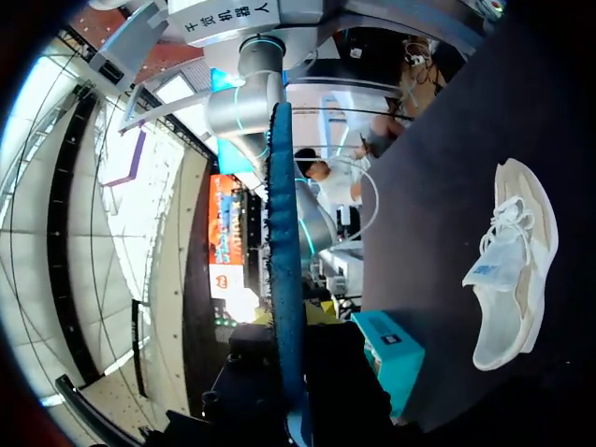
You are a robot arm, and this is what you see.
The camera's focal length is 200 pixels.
Query: Seen from the camera, which is farther off, the point at [338, 84] or the point at [220, 315]? Answer in JSON.
Result: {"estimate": "point at [220, 315]"}
Query: So how far away from us is the point at [245, 299] in this picture? (in feet) Answer in JSON.
Result: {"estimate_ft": 16.5}
Query: Less than 9 feet from the camera: is that where the point at [349, 99] is? Answer in JSON.
Result: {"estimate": true}
Query: Report the depth value at the point at [309, 214]. (in feet) Answer in JSON.
Result: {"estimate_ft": 1.8}
Query: Find the distance between the point at [199, 233] and the camera. (in feet) Answer in JSON.
Result: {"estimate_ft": 18.8}
Query: How far does the camera sit from the point at [341, 223]? (in feet) Answer in JSON.
Result: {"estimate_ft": 12.0}
